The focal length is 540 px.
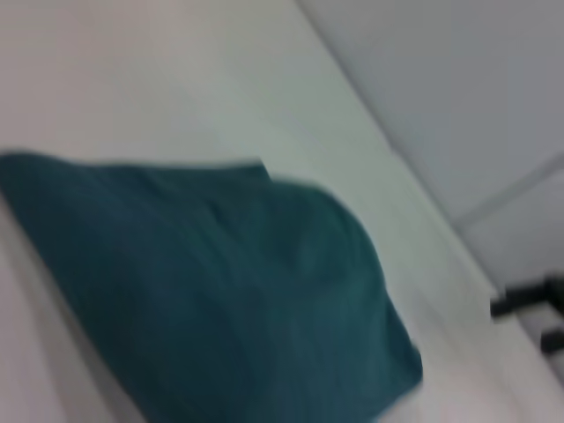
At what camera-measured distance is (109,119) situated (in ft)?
1.329

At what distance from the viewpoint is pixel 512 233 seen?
0.812 m

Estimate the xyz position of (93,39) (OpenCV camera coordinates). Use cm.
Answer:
(-15.4, -14.9, 45.8)

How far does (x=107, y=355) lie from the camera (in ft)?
0.932

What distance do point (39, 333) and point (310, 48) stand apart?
777 mm

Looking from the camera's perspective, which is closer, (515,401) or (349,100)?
(515,401)

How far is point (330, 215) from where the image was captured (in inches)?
17.18

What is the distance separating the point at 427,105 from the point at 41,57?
2.183ft

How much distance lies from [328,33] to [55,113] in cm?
75.5

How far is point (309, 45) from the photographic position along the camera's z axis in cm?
94.3

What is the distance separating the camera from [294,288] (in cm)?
35.7

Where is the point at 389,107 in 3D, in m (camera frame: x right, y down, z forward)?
(0.198, -0.190, 0.945)

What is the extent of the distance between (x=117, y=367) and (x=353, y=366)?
15.7cm

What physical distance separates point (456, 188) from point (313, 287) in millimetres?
575

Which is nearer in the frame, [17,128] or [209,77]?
[17,128]

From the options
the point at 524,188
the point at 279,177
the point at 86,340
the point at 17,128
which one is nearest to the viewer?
the point at 86,340

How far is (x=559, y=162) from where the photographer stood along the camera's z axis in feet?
2.537

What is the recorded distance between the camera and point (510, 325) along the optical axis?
77.4 centimetres

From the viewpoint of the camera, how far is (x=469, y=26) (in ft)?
2.831

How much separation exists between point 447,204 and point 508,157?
0.384ft

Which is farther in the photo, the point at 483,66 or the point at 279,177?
the point at 483,66

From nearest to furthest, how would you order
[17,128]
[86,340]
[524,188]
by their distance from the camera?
[86,340]
[17,128]
[524,188]

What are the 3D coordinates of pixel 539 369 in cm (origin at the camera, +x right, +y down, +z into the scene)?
(36.2, 21.3, 74.6)
